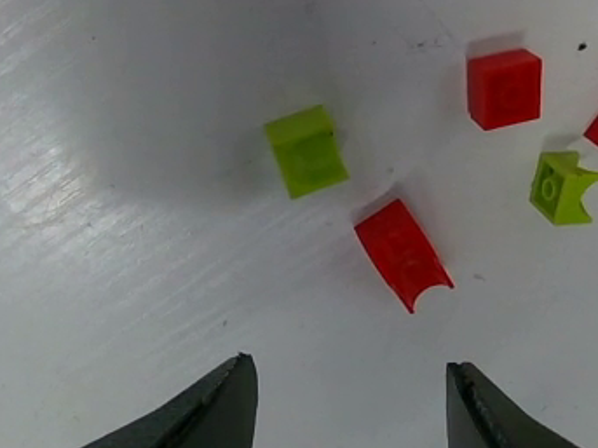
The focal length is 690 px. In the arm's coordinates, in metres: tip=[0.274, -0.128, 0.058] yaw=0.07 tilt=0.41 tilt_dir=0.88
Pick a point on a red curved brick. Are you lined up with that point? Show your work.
Red curved brick: pixel (403, 251)
Spot straight below the gripper: (302, 249)
Offset right in the image ~ 0.027 m
Offset up in the image ~ 0.001 m
Image right, in the arm's axes = (cos(yaw), sin(yaw)) = (cos(0.07), sin(0.07)) = (0.998, 0.070)
Image up, in the arm's axes = (-sin(yaw), cos(yaw)) = (-0.070, 0.998)
Move = offset right * image right + offset up * image up = 0.027 * (0.998, 0.070) + 0.001 * (-0.070, 0.998) = (0.027, 0.003) m
Target = tip + move = (0.274, -0.128) + (0.027, 0.003) = (0.301, -0.125) m
Length of the move = sqrt(0.027**2 + 0.003**2) = 0.027 m
Lined up (within 0.02 m)? 0.027 >= 0.02, so no
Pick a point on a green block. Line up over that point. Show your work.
Green block: pixel (305, 150)
Spot straight below the gripper: (302, 249)
Offset right in the image ~ 0.001 m
Offset up in the image ~ 0.033 m
Image right, in the arm's axes = (cos(yaw), sin(yaw)) = (cos(0.07), sin(0.07)) = (0.998, 0.070)
Image up, in the arm's axes = (-sin(yaw), cos(yaw)) = (-0.070, 0.998)
Move = offset right * image right + offset up * image up = 0.001 * (0.998, 0.070) + 0.033 * (-0.070, 0.998) = (-0.001, 0.033) m
Target = tip + move = (0.274, -0.128) + (-0.001, 0.033) = (0.273, -0.095) m
Length of the move = sqrt((-0.001)**2 + 0.033**2) = 0.033 m
Lined up to begin with (within 0.02 m)? 0.033 >= 0.02, so no
